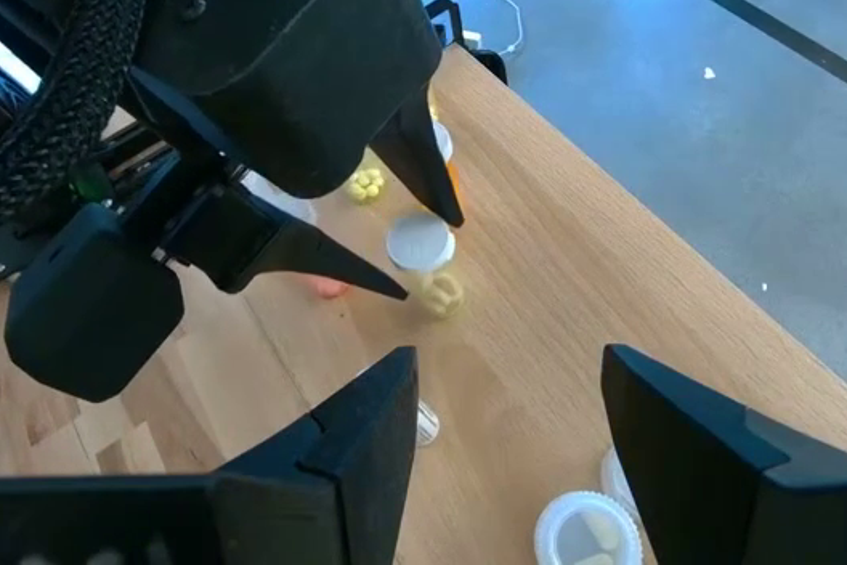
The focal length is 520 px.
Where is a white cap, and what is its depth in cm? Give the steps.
Location: (421, 238)
Opposite edges: (387, 242), (454, 242)
Span in pixels = 454 - 387 = 67 px
Actual span ≈ 2.7 cm
Depth = focal length × actual span / span in pixels = 520 × 2.7 / 67 = 21.0 cm
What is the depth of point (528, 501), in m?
0.221
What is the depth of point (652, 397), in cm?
8.3
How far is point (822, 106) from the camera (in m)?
1.493
